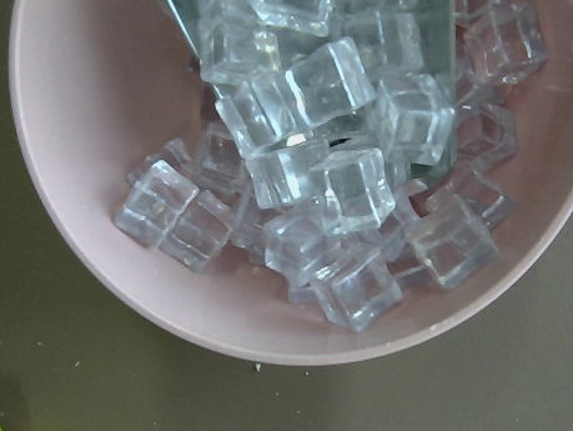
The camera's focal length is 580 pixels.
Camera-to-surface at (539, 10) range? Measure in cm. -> roughly 21.1 cm
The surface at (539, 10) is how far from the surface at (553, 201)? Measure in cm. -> roughly 7.7 cm
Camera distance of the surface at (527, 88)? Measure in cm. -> roughly 22.4 cm
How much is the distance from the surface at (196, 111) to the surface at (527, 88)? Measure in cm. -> roughly 14.8 cm
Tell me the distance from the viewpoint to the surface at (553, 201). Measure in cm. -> roughly 18.2 cm
